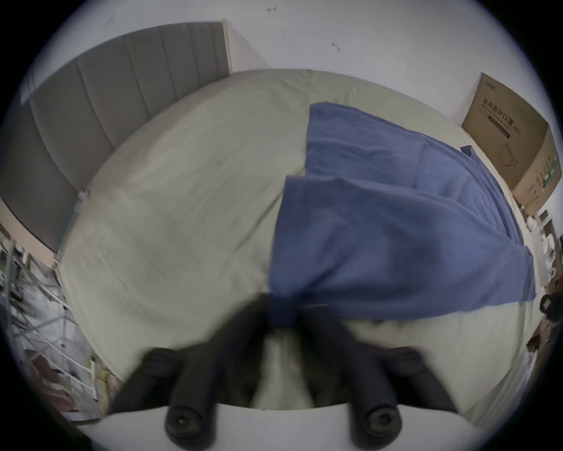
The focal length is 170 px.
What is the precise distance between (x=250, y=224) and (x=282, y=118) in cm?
20.6

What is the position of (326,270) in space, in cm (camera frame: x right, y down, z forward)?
(3.3, 3.2, 11.7)

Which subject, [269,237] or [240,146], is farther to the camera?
[240,146]

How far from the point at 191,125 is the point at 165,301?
1.002 feet

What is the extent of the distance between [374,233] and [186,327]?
16.5cm

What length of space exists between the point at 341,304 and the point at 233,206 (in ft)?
0.40

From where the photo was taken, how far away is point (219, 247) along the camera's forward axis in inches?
5.02

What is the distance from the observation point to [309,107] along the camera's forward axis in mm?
271

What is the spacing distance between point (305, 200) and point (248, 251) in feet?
0.22

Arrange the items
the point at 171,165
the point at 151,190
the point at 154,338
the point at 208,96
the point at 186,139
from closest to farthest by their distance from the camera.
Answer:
the point at 154,338, the point at 151,190, the point at 171,165, the point at 186,139, the point at 208,96

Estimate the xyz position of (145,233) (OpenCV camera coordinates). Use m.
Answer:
(-0.141, 0.008, 0.135)

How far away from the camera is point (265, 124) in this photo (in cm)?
22.8

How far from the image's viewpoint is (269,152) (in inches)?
7.43

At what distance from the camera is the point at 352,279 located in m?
0.11

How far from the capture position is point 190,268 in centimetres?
11.8

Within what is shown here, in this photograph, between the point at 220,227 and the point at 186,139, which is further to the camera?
the point at 186,139

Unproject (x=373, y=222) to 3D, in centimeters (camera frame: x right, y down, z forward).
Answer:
(7.9, -0.3, 13.1)

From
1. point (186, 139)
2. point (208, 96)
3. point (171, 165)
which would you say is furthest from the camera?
point (208, 96)

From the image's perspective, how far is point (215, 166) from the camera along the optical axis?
18.0cm

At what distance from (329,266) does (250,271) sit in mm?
58

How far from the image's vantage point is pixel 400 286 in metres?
0.10

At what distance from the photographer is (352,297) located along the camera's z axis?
0.11 m
